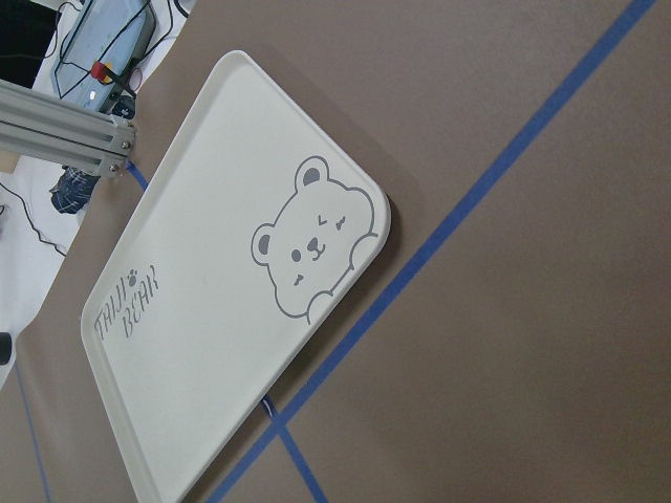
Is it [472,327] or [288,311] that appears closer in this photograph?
[472,327]

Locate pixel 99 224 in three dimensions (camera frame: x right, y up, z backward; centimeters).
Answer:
(-28.3, 3.0, -57.8)

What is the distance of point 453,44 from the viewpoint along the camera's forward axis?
0.327 m

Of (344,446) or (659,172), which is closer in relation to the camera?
(659,172)

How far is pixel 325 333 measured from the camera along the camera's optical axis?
0.352 m

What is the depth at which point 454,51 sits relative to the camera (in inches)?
12.83

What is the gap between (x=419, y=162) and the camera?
0.328 meters

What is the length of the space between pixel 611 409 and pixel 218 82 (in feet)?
1.359

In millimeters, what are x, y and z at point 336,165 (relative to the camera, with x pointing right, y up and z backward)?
(0, 64, -368)

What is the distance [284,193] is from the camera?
0.398 meters

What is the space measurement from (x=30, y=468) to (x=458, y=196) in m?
0.614

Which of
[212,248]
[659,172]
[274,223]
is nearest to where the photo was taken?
[659,172]

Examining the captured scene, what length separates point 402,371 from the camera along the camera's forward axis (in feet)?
1.021

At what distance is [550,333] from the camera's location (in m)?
0.262

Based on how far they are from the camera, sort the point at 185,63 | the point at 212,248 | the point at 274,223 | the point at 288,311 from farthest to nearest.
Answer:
the point at 185,63
the point at 212,248
the point at 274,223
the point at 288,311

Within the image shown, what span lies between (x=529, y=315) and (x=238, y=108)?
317mm

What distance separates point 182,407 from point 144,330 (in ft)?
0.323

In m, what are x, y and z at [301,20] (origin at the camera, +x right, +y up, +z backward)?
(-0.030, 0.200, -0.421)

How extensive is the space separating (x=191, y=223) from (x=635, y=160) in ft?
1.205

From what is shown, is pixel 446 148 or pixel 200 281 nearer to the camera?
pixel 446 148

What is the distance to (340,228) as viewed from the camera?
35.7cm

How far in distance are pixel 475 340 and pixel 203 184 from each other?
29.8cm

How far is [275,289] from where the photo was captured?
15.22 inches
